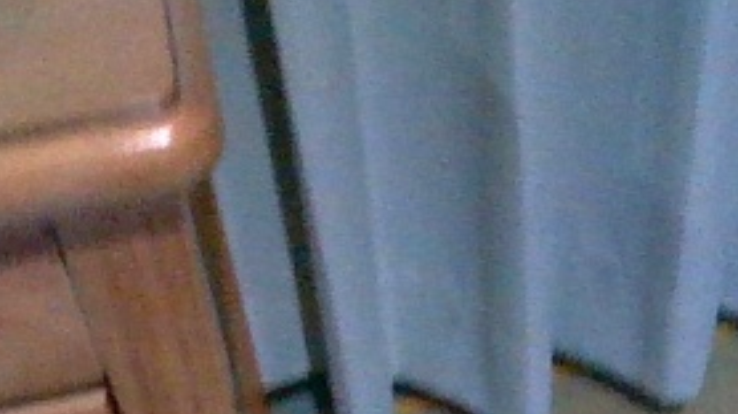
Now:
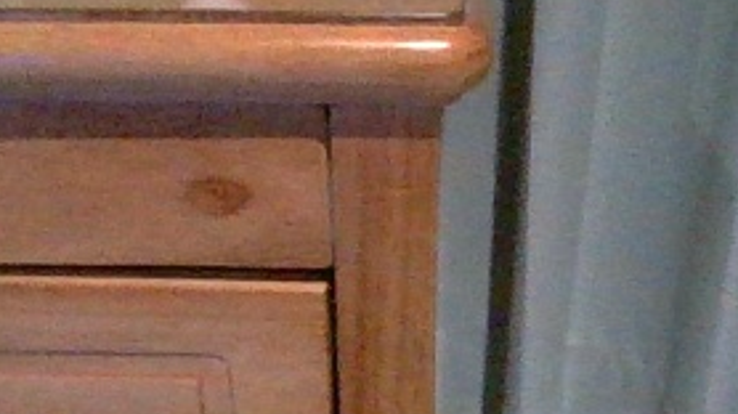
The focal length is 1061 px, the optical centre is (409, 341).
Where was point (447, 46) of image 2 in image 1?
[168, 140]
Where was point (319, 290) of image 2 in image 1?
[98, 403]
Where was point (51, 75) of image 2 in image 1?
out of view
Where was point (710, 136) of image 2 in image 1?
[476, 57]
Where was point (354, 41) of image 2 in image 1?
[59, 155]
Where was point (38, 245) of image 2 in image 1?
out of view
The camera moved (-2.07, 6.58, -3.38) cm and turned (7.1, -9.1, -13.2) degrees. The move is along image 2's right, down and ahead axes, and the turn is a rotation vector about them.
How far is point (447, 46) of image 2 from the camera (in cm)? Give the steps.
Same point in image 1: (168, 140)
Lens distortion: small
Corrected for the turn = (168, 140) rotated by (-7.1, 9.1, 13.2) degrees = (377, 247)
Disparity in y = 247 - 46 = 201 px
Pixels from centre = 247 - 341 = -94 px
Depth = (focal length × move down - pixels from centre × move ahead) / disparity = (1061 × 6.58 - (-94) × (-3.38)) / 201 = (6981.38 - 317.72) / 201 = 6663.66 / 201 = 33.2 cm
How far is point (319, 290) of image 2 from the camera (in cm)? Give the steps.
Same point in image 1: (98, 403)
Lens distortion: small
Corrected for the turn = (98, 403) rotated by (-7.1, 9.1, 13.2) degrees = (250, 479)
Disparity in y = 479 - 290 = 189 px
Pixels from centre = 479 - 341 = 138 px
Depth = (focal length × move down - pixels from centre × move ahead) / disparity = (1061 × 6.58 - 138 × (-3.38)) / 189 = (6981.38 - (-466.44)) / 189 = 7447.82 / 189 = 39.4 cm
